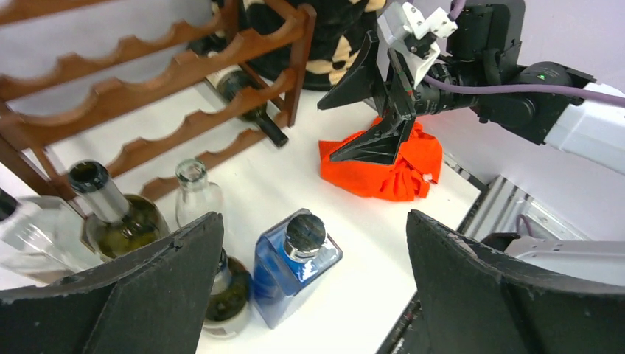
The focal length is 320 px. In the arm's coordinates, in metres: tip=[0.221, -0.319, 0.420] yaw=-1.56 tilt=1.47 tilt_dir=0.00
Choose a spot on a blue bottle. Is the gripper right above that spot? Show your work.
Blue bottle: pixel (298, 251)
Going straight down, the gripper lands at: (267, 336)
Offset right in the image ≈ 0.006 m
Offset up in the image ≈ 0.023 m
Image right, in the arm's axes = (cos(yaw), sin(yaw)) = (cos(-1.56), sin(-1.56)) = (0.011, -1.000)
Image up, in the arm's axes = (-sin(yaw), cos(yaw)) = (1.000, 0.011)
Move = offset right · image right + offset up · image up = 0.006 · (0.011, -1.000) + 0.023 · (1.000, 0.011) = (0.023, -0.006) m
Target = tip + move = (0.221, -0.319) + (0.023, -0.006) = (0.244, -0.325) m
Distance to move = √(0.023² + (-0.006)²) = 0.024 m
Lined up (within 0.02 m)? 0.024 ≥ 0.02, so no
